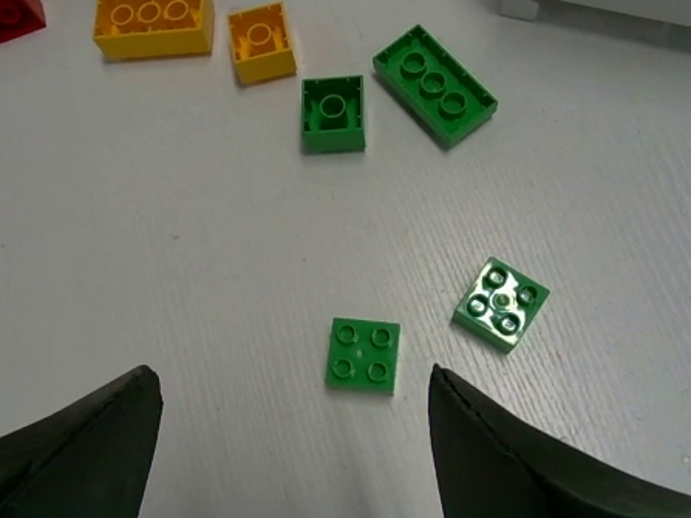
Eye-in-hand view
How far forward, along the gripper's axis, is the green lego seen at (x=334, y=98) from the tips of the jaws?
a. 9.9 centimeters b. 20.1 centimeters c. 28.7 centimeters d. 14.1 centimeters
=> b. 20.1 centimeters
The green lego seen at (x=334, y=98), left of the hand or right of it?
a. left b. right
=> b. right
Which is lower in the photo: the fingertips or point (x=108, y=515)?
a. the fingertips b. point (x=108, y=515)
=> b. point (x=108, y=515)
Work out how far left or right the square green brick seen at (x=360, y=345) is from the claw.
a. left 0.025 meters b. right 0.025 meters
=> b. right 0.025 meters
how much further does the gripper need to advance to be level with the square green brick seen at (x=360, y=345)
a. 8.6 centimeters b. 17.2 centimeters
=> a. 8.6 centimeters
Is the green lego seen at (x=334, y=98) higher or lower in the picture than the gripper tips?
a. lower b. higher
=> b. higher
